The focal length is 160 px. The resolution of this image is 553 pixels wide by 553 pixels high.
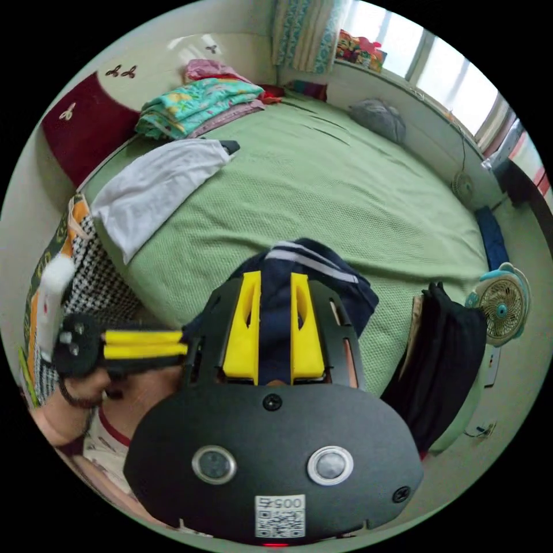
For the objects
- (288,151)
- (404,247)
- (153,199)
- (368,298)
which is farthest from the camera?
(288,151)

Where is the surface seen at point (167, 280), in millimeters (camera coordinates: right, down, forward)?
(-225, 1, 284)

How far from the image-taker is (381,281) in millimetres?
306

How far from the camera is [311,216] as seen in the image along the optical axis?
340mm

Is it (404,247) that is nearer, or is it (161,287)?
(161,287)

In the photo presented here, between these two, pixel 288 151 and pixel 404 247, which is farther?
pixel 288 151

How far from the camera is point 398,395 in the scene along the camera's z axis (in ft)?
0.65

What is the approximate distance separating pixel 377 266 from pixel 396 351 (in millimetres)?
185

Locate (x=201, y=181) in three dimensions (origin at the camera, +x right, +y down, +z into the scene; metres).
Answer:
(-0.180, -0.232, 0.313)

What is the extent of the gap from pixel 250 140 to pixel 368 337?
673 millimetres

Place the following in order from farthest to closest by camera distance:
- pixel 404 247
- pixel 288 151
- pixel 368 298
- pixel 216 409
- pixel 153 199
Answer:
pixel 288 151 → pixel 404 247 → pixel 153 199 → pixel 368 298 → pixel 216 409

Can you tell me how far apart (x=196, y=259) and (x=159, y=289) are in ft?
0.34

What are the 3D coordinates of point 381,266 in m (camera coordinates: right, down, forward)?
(0.220, -0.030, 0.301)

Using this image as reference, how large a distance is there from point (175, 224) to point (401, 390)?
1.872ft

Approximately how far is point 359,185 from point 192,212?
462 mm

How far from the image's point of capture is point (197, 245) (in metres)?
0.30

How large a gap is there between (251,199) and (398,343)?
0.45 meters

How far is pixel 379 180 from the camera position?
430mm

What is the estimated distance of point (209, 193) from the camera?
1.076 feet

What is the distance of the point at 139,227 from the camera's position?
276mm

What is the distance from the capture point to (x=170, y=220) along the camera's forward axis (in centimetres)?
30.9

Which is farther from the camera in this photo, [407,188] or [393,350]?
[407,188]

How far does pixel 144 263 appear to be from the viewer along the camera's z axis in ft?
0.93
